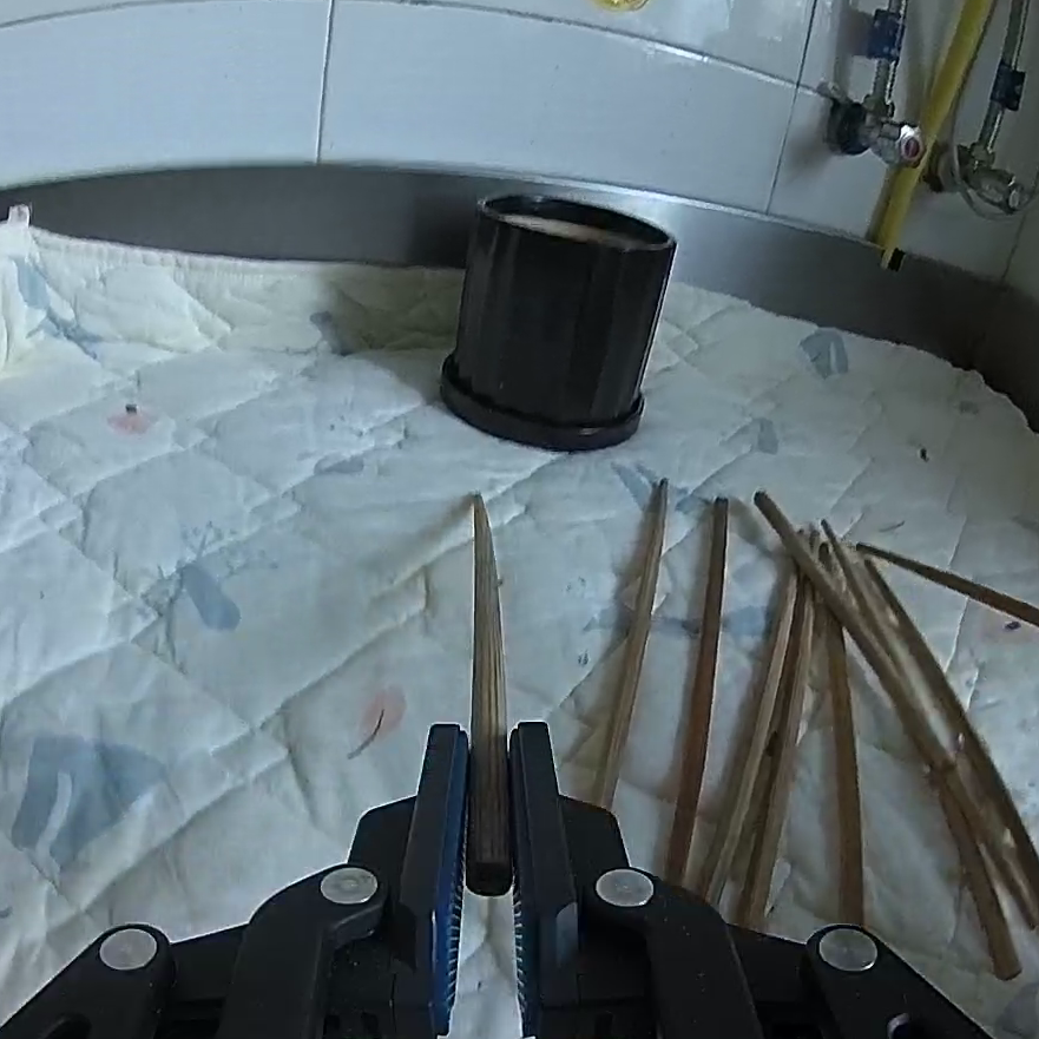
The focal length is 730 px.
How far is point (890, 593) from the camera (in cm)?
30.5
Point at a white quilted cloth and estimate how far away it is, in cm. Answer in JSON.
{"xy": [136, 620], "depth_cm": 23.5}
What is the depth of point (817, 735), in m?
0.237
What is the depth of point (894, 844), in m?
0.199
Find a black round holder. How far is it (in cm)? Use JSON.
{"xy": [561, 296], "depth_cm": 32.6}
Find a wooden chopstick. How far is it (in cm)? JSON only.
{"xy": [659, 498], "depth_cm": 34.5}
